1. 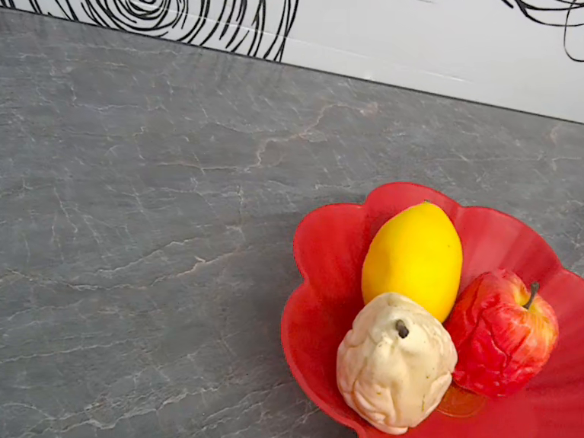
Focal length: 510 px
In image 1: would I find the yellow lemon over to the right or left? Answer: right
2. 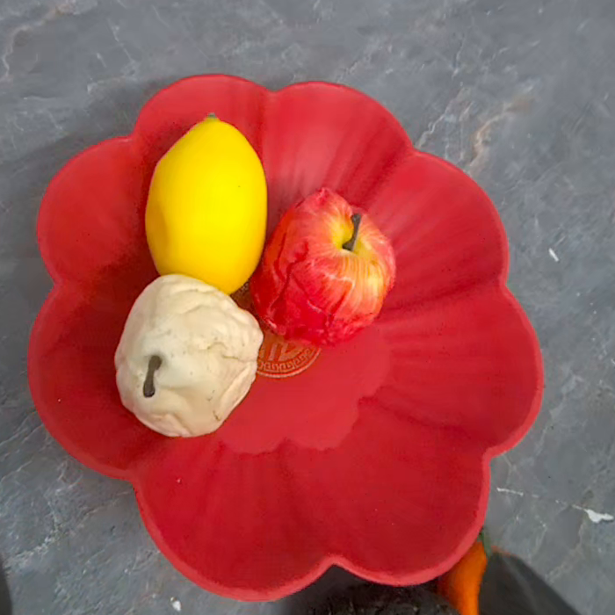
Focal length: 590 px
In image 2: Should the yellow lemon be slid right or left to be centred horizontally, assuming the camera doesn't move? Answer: right
